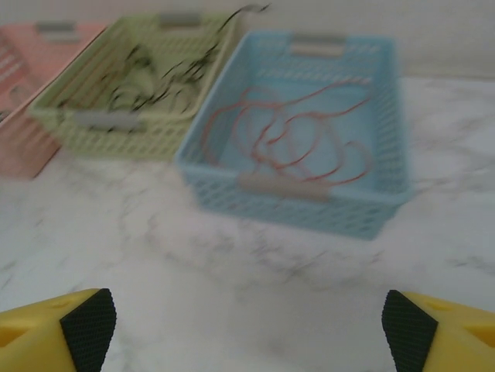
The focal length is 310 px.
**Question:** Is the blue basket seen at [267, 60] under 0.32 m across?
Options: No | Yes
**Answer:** Yes

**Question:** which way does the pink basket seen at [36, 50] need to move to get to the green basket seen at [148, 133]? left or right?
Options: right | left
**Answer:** right

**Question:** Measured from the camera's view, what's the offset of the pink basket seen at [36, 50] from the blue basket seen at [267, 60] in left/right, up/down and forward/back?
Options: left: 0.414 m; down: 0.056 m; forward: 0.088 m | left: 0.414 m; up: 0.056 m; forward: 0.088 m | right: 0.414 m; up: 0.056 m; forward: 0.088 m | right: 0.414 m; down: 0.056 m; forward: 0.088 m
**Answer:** left: 0.414 m; up: 0.056 m; forward: 0.088 m

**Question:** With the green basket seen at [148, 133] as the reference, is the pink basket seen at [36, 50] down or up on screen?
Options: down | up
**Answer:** up

